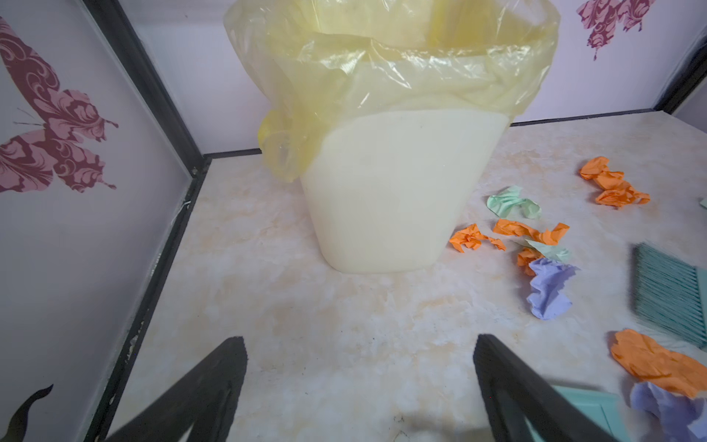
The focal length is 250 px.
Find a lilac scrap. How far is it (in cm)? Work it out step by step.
Location: (548, 301)
Edges: (543, 319), (554, 261)
Apparent size = √((554 − 543)² + (319 − 261)²) = 59 px
Actual size ≈ 7.1 cm
Depth = focal length × actual size / apparent size = 250 × 7.1 / 59 = 30.1 cm
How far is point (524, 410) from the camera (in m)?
0.072
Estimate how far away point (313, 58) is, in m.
0.136
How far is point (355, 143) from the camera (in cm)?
17.9
